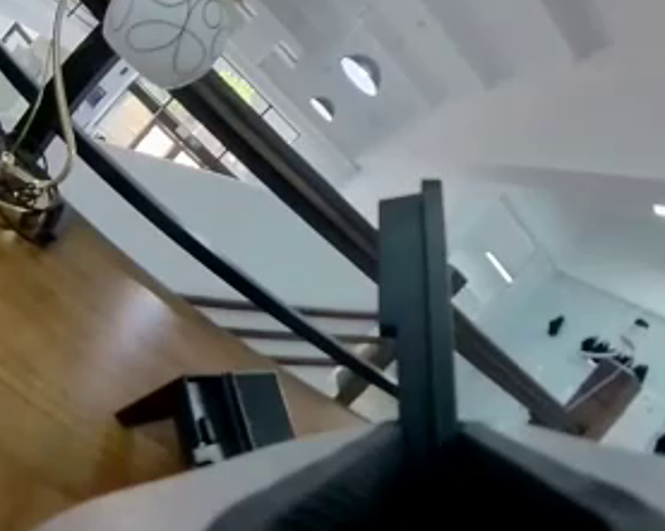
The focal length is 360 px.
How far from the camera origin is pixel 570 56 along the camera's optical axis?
2961mm

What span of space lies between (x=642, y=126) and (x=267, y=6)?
22.638 ft

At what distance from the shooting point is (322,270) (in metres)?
2.510

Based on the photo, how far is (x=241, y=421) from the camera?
31.4 centimetres

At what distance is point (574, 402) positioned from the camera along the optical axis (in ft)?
4.091

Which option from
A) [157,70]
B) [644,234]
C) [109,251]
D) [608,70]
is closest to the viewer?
[157,70]

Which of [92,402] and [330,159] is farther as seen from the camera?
[330,159]

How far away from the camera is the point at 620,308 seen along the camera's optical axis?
3256 millimetres

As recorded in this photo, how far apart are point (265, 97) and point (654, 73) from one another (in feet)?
20.148

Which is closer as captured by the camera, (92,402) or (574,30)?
(92,402)

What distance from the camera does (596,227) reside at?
153.48 inches

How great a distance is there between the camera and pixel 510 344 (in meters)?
4.318

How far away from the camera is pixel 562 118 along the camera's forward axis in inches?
97.65

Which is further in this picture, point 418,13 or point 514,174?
point 418,13

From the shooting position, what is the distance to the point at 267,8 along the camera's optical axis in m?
5.820

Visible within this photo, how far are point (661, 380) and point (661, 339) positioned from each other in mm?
447

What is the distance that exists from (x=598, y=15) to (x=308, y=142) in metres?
5.405

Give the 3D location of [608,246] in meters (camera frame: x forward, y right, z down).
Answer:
(3.618, 3.345, -0.213)

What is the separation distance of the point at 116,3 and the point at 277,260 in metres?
1.992

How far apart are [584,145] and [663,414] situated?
8.498ft

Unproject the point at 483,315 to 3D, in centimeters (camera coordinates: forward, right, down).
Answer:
(466.2, 205.0, 71.8)

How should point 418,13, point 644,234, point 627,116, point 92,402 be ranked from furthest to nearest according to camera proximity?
1. point 418,13
2. point 644,234
3. point 627,116
4. point 92,402

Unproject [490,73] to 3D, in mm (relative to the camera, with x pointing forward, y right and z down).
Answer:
(4088, 1996, -2559)
